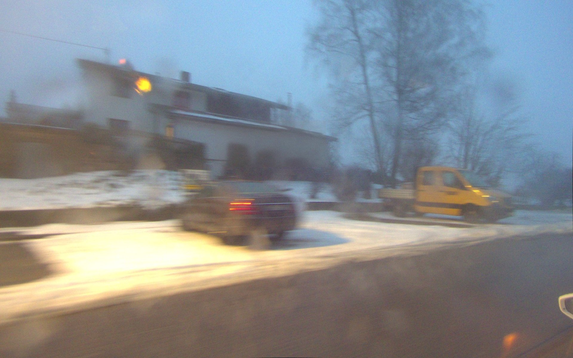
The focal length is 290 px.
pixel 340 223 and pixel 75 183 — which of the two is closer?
pixel 340 223

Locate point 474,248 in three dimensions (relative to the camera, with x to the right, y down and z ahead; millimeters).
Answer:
(4376, 1515, 6903)

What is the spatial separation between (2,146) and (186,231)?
8.66 metres

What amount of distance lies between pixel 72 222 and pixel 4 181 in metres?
3.64

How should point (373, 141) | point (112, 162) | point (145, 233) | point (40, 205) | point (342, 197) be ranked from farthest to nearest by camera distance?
point (373, 141), point (342, 197), point (112, 162), point (40, 205), point (145, 233)

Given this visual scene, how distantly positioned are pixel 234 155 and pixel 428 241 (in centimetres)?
1731

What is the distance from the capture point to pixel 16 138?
443 inches

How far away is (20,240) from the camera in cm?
746

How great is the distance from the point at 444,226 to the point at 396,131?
15.2 meters

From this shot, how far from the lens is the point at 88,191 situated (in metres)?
11.1

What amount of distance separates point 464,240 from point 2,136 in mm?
15941

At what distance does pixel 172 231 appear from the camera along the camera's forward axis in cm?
839

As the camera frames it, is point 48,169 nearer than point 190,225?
No

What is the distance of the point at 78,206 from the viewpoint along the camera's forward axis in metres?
9.58

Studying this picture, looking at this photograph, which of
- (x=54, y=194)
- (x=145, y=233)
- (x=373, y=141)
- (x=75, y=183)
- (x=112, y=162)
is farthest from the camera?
(x=373, y=141)

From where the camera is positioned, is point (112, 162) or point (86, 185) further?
point (112, 162)

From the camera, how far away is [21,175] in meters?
11.2

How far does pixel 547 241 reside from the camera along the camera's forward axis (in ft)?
24.8

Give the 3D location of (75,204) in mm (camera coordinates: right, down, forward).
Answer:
(-6924, 730, 9557)

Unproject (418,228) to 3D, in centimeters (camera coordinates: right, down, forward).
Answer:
(394, 137, 888)

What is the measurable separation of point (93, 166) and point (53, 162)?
1351 millimetres

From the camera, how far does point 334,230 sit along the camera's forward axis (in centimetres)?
875

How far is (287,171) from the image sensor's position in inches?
1027
